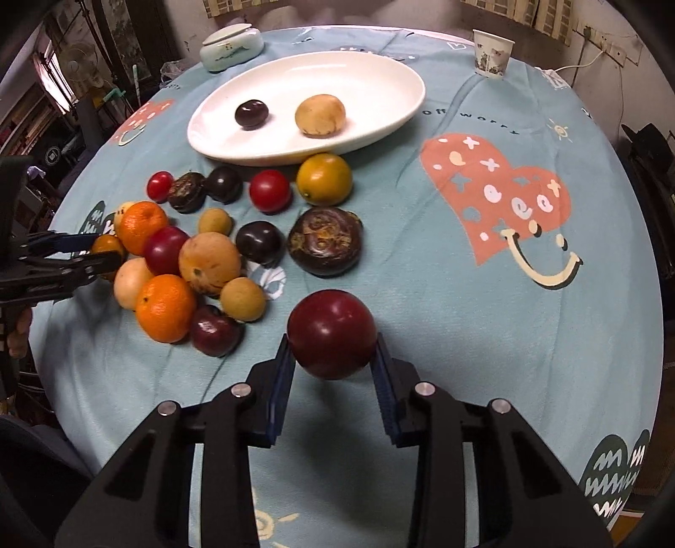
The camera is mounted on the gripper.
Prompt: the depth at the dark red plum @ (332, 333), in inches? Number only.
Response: 4

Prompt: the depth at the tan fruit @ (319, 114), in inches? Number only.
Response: 7

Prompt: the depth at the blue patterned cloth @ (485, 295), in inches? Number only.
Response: 6

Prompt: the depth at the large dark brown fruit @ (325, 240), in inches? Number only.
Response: 6

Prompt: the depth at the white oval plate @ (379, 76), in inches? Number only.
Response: 9

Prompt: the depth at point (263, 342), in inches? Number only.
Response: 6

